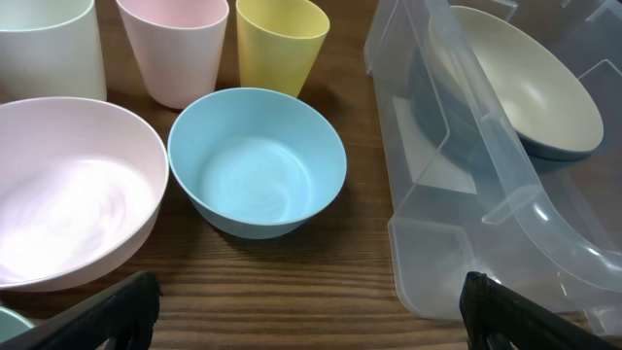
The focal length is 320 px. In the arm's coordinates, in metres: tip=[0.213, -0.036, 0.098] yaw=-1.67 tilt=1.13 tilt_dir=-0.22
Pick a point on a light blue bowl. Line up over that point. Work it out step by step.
Light blue bowl: pixel (258, 152)
Spot straight below the gripper: (260, 348)
Offset right in the picture ~ -0.018 m
Offset up in the picture ~ 0.147 m
Picture right, in the arm's axes = (cos(yaw), sin(yaw)) = (cos(-1.67), sin(-1.67)) = (-0.099, -0.995)
Picture up, in the arm's axes = (-sin(yaw), cos(yaw)) = (0.995, -0.099)
Move = offset right * picture right + offset up * picture up = -0.018 * (-0.099, -0.995) + 0.147 * (0.995, -0.099) = (0.148, 0.003) m
New position = tip + move = (0.213, -0.036) + (0.148, 0.003) = (0.361, -0.033) m
Length of the move = sqrt(0.148**2 + 0.003**2) = 0.148 m
Lined up to begin with (within 0.02 m)? 0.148 >= 0.02, so no
